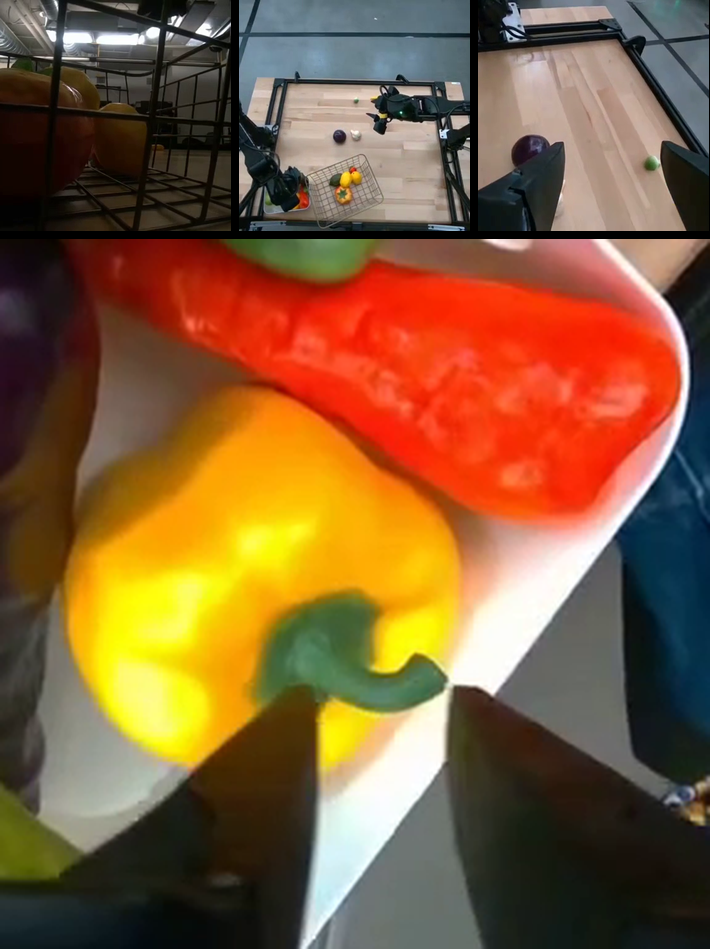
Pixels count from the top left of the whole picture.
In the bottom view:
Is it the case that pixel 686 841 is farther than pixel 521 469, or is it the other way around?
pixel 521 469

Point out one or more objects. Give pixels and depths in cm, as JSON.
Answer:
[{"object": "yellow bell pepper", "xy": [254, 575], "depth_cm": 13.4}, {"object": "white rounded plastic tray", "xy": [550, 600], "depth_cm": 16.0}]

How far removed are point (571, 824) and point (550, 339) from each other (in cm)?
9.3

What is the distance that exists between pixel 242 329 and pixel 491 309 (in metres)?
0.043

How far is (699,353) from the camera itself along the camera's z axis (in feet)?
0.833

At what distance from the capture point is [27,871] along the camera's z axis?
138 mm

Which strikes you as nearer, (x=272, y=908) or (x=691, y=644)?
(x=272, y=908)

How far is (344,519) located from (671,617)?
327mm

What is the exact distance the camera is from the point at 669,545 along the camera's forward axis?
1.375ft

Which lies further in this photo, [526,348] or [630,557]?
[630,557]

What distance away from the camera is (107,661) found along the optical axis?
138 mm

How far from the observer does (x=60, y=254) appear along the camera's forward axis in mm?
110

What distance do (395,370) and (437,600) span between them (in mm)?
45

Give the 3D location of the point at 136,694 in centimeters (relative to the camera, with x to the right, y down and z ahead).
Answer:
(-3.9, 1.8, 13.8)

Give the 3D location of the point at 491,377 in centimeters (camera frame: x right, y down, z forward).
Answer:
(2.3, -3.7, 13.8)

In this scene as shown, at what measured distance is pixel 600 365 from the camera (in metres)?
0.137

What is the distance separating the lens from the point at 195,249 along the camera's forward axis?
0.449 feet

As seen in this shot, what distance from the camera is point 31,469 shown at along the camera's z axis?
0.120 metres
